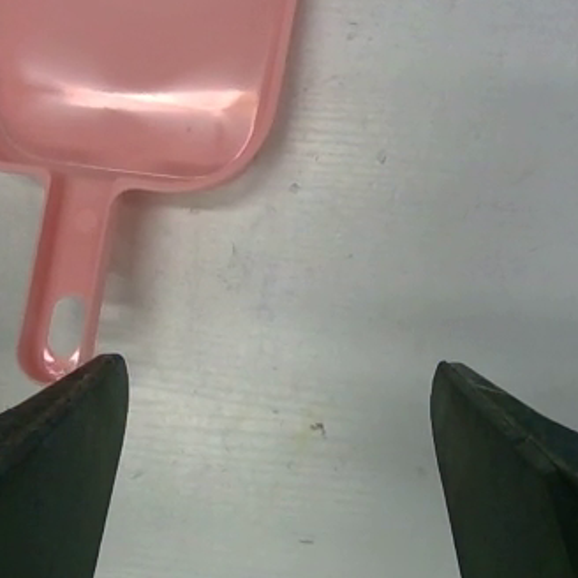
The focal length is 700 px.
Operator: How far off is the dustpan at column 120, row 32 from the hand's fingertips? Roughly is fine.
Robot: 0.20 m
